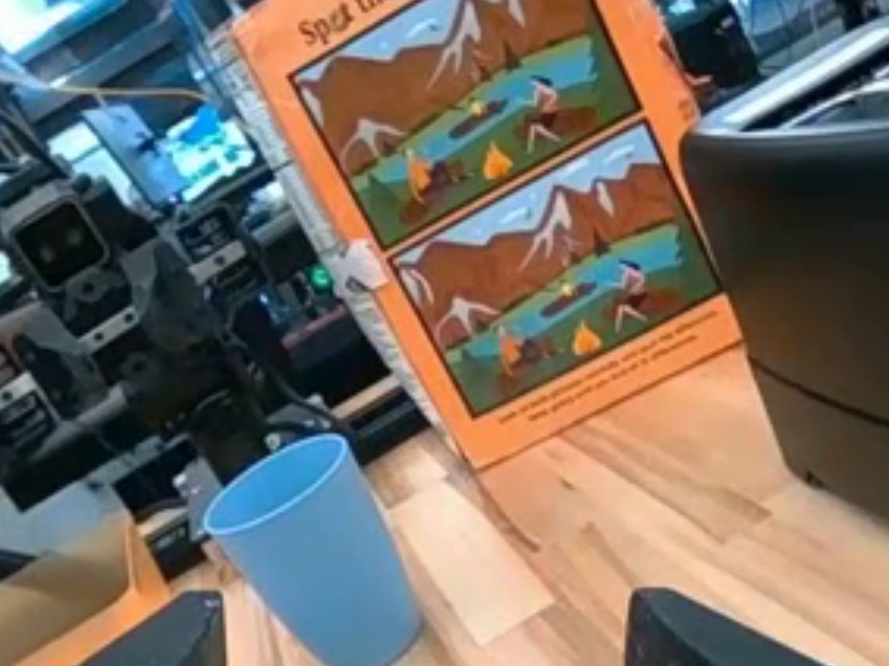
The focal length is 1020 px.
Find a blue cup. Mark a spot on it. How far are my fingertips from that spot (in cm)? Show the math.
Where the fingertips would meet: at (439, 626), depth ≈ 10.9 cm
Blue cup: at (296, 523), depth ≈ 45.1 cm
Ahead = object depth - fingertip depth = 45.1 - 10.9 = 34.2 cm
Right of the fingertips ≈ -3.0 cm
Down from the fingertips ≈ 1.3 cm
Total distance = √(ahead² + right² + down²) = √(34.2² + (-3.0)² + 1.3²) = 34.4 cm
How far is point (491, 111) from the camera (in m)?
0.567
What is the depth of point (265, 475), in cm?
51.6
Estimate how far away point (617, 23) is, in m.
0.549
